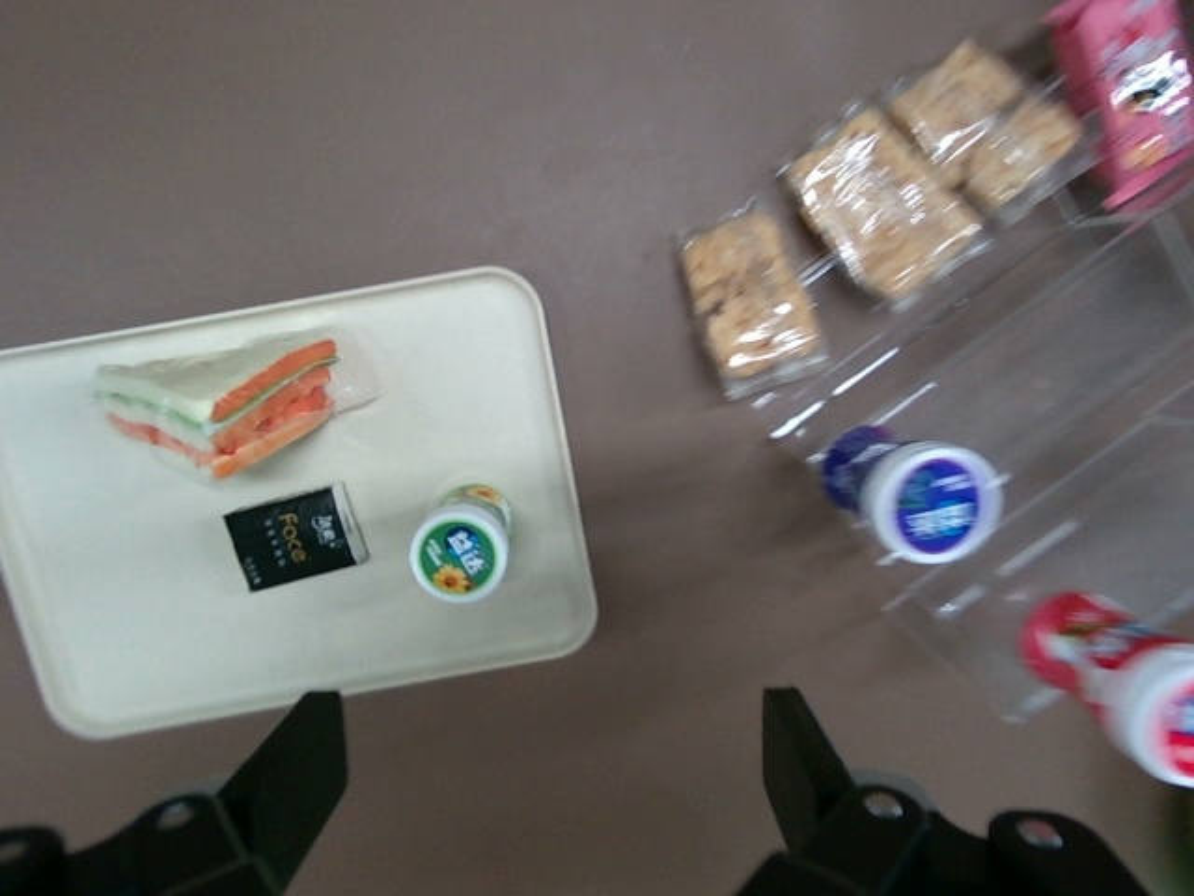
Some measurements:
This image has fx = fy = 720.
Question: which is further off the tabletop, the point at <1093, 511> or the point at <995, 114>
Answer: the point at <995, 114>

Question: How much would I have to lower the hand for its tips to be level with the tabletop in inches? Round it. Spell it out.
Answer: thirteen inches

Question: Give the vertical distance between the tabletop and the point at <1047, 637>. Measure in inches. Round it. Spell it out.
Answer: six inches

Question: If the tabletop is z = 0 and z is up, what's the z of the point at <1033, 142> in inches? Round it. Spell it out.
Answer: two inches

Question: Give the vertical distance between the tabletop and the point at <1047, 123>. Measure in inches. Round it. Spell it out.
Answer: two inches

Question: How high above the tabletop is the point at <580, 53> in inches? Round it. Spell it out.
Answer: zero inches

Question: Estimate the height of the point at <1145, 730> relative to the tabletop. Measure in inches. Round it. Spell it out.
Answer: nine inches

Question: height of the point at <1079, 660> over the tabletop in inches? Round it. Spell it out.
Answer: seven inches

